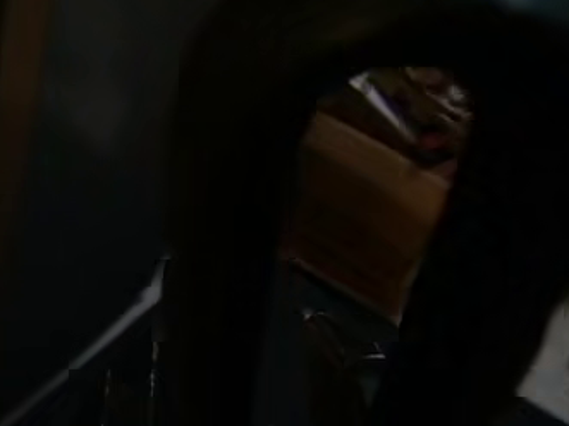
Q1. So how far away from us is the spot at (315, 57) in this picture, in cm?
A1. 4.5

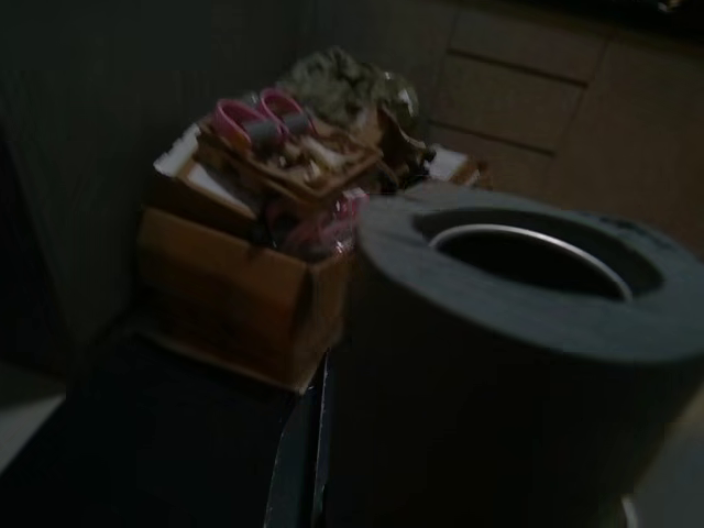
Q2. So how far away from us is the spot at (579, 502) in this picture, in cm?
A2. 6.0

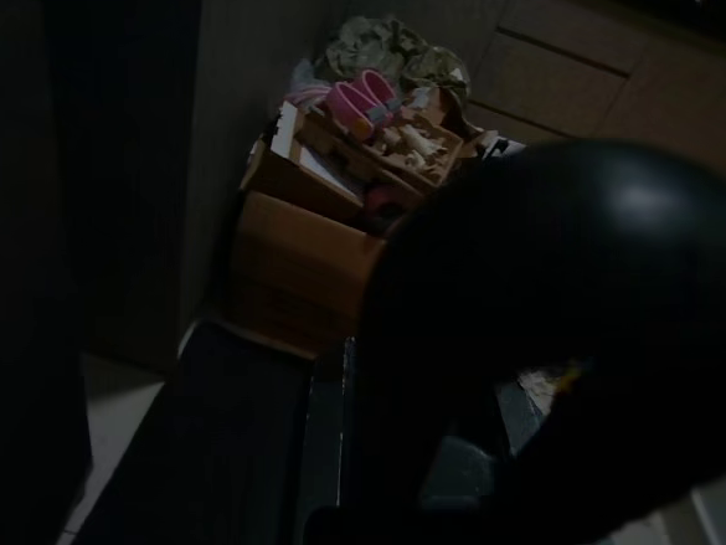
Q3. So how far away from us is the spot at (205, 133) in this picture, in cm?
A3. 66.6

